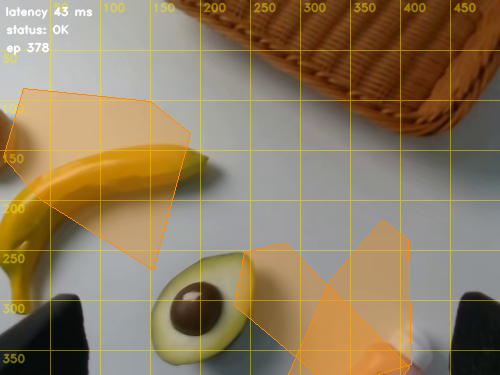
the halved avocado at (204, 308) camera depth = 32.0 cm
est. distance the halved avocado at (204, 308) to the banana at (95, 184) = 12.7 cm
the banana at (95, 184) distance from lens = 35.7 cm
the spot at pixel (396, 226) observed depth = 35.9 cm
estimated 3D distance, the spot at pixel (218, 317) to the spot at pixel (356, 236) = 12.2 cm
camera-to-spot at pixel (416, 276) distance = 34.8 cm
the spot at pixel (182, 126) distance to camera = 40.6 cm
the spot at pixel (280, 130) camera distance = 39.4 cm
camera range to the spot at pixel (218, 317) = 32.3 cm
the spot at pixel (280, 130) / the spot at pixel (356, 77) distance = 7.3 cm
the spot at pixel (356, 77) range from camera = 37.4 cm
